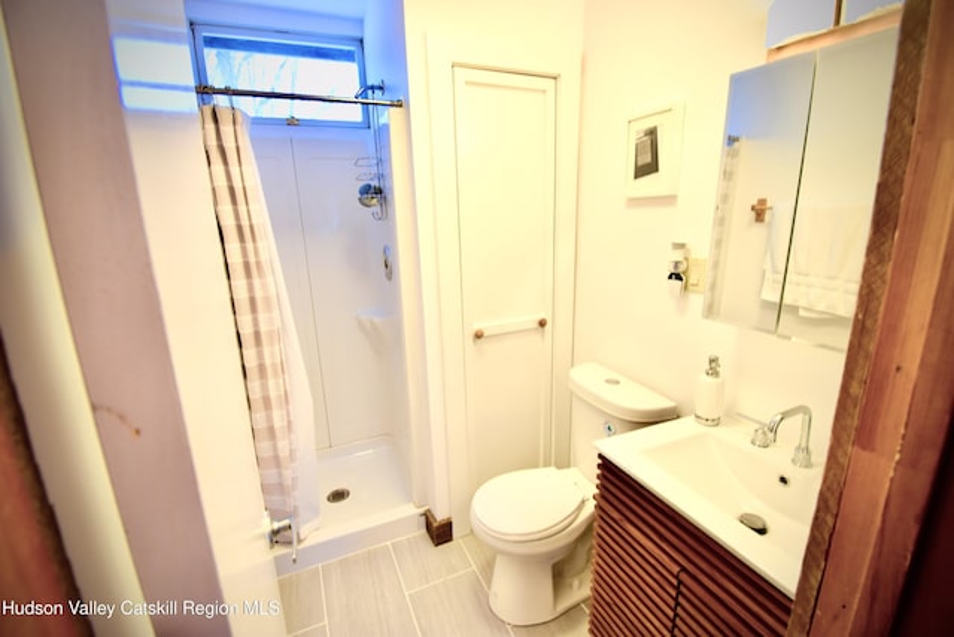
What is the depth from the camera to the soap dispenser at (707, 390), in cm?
125.0
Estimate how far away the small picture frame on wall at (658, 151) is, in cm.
144.5
